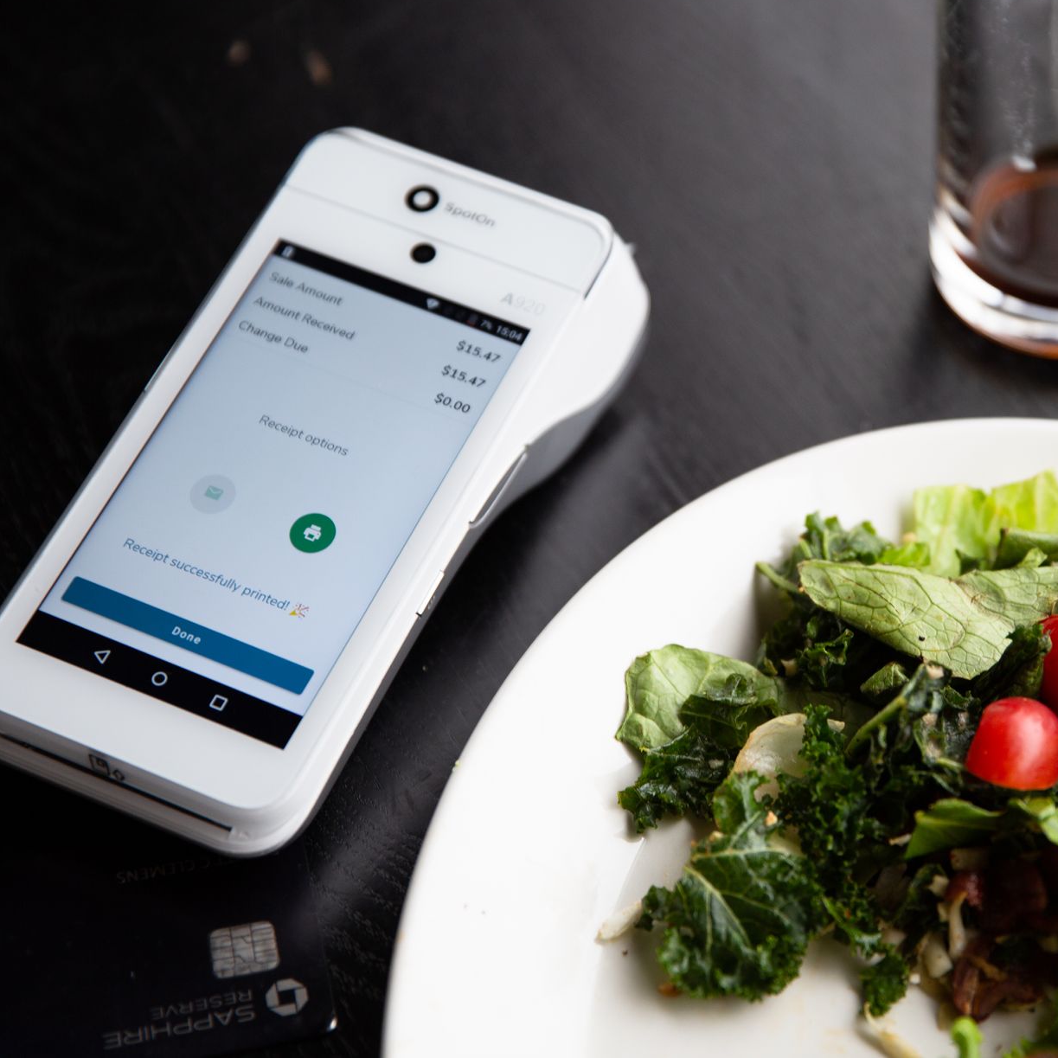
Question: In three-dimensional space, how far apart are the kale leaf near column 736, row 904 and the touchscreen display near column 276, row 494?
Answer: 13.4 centimeters

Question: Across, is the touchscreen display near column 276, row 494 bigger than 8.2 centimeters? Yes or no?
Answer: no

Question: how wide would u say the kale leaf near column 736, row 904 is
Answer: 4.2 centimeters

